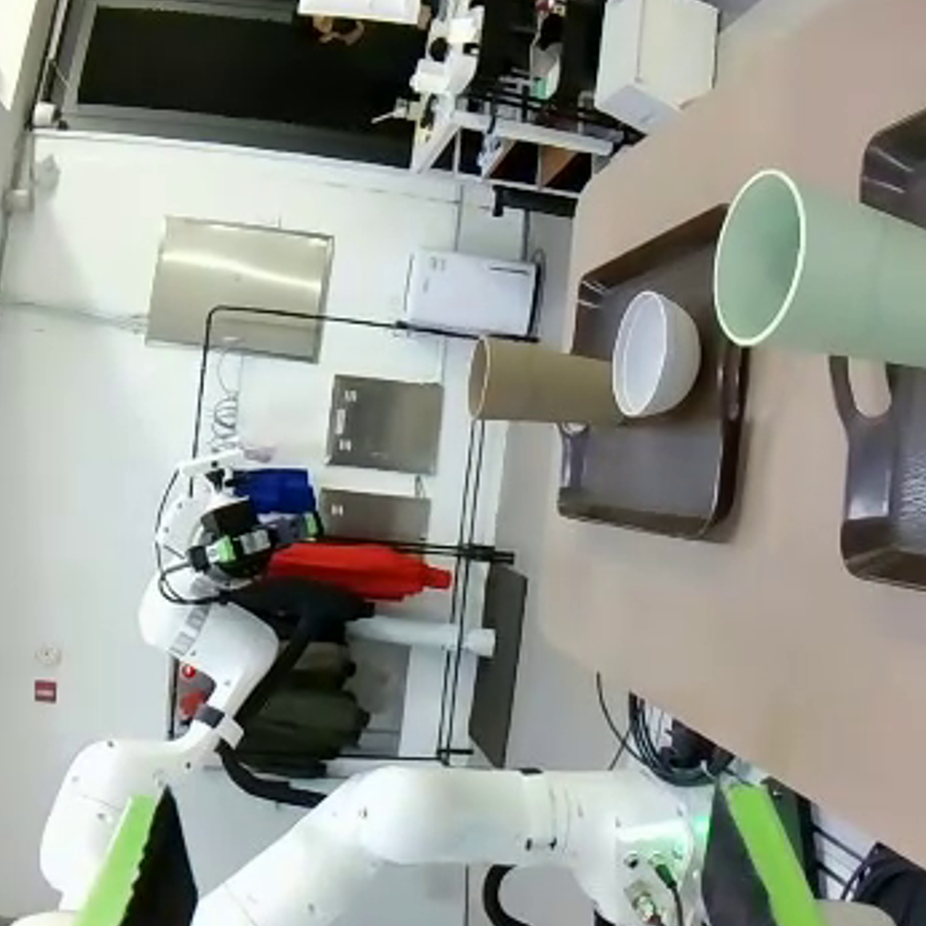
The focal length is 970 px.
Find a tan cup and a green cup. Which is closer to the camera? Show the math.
Tan cup: at (517, 381), depth ≈ 95.1 cm
Green cup: at (822, 274), depth ≈ 40.1 cm
Depths: 40.1 < 95.1
Closer to the camera: green cup
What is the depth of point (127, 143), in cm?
451.0
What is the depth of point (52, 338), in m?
4.482
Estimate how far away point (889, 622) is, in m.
0.556
